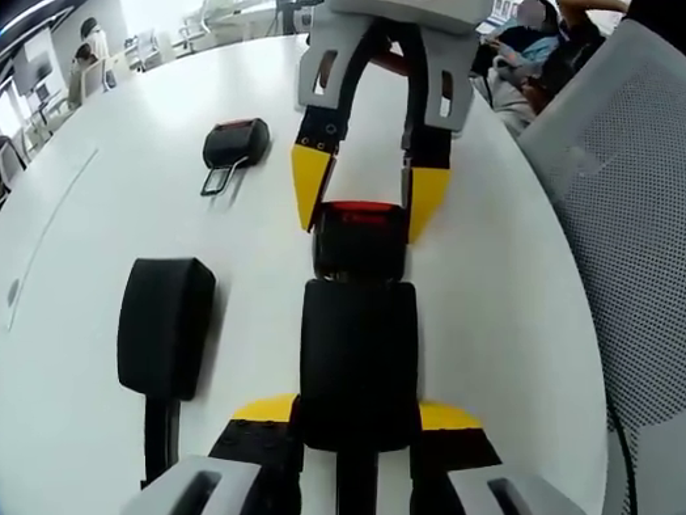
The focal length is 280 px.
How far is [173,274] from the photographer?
125 millimetres

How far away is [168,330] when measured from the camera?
0.111 meters

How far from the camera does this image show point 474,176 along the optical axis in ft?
0.678

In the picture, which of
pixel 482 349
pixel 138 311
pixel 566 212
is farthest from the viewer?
pixel 566 212

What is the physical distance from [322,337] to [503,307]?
0.375 feet

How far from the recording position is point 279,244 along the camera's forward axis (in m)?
0.171

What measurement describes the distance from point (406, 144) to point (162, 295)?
0.152 meters

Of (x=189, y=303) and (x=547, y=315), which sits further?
(x=547, y=315)

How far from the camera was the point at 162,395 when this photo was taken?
102mm

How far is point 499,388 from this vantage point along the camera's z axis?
4.81 inches

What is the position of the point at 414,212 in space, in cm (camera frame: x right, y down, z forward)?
(4.0, -2.5, 15.0)

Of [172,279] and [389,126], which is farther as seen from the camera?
[389,126]

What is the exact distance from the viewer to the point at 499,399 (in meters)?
0.119

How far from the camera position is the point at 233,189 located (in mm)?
199

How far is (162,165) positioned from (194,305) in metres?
0.182

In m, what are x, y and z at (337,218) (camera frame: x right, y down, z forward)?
(-0.003, -0.021, 0.146)

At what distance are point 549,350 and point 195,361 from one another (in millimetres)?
208

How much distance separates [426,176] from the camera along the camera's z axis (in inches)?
5.57

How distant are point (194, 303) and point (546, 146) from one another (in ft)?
1.060

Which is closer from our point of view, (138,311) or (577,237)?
(138,311)

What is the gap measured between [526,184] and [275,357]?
24.5cm

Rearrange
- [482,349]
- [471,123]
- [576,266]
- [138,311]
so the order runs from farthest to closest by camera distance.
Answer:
[471,123] > [576,266] > [482,349] > [138,311]

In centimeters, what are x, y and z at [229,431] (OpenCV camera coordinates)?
(-3.7, 5.5, 7.1)
